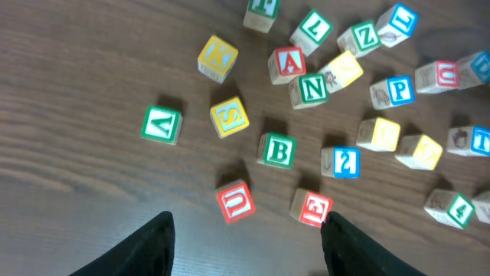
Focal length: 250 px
To extend this photo's scene beyond the gripper, continuing away from the yellow cube seen at (378, 134), should I add canvas on the left or right edge?
Answer:
Left
With pixel x growing to the right, is the gripper's x-coordinate smaller or larger than the yellow cube seen at (378, 134)'s in the camera image?
Answer:
Smaller
